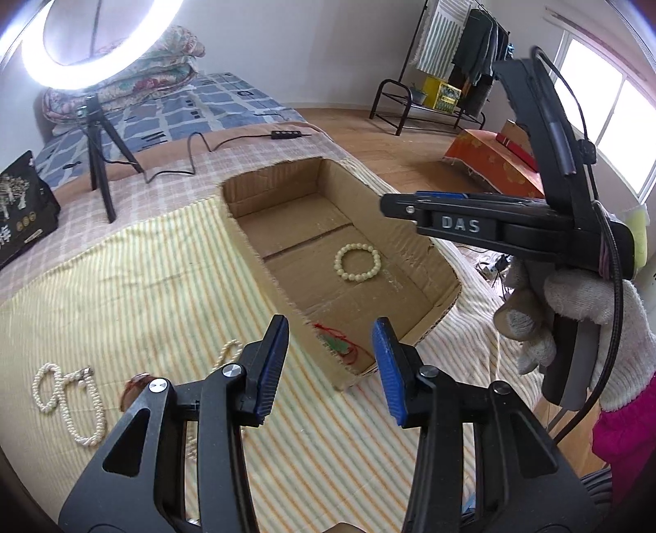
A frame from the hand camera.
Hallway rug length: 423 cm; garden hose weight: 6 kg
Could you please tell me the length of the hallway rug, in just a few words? 423 cm
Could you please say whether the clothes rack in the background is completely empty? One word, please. No
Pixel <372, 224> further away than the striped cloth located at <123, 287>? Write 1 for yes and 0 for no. 1
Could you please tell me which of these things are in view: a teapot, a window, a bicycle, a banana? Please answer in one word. Window
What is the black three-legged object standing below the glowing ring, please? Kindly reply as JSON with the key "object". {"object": "tripod"}
